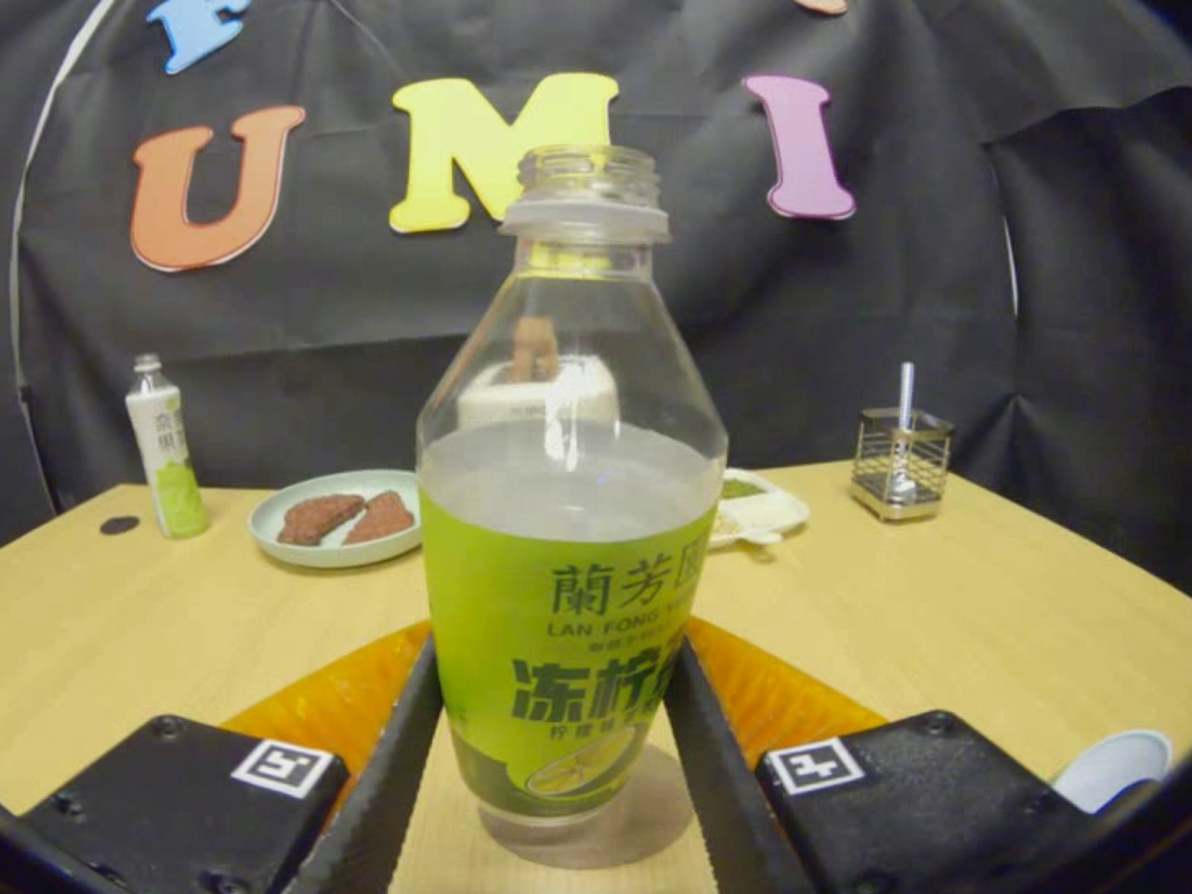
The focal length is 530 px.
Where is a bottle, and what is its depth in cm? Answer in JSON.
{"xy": [570, 436], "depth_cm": 8.7}
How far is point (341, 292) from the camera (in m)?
0.63
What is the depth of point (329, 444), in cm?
66.1
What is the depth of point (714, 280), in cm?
67.3
